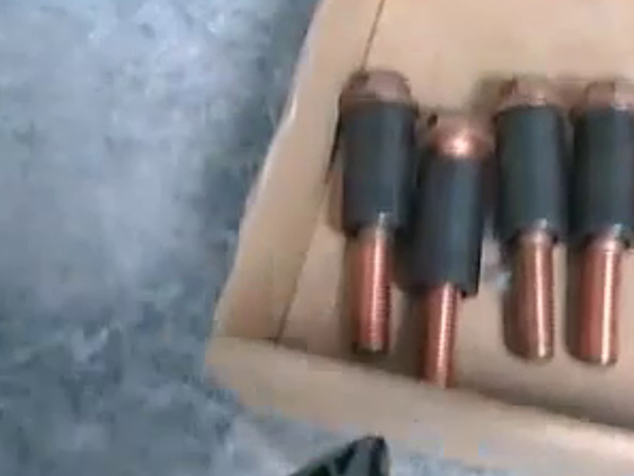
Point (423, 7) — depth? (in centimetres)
27.7 centimetres
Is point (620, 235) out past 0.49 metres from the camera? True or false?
False
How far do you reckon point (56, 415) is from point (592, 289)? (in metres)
0.132 metres
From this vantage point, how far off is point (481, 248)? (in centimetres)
23.2 centimetres
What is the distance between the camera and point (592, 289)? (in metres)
0.227 metres
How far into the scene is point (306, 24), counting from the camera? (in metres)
0.280 metres
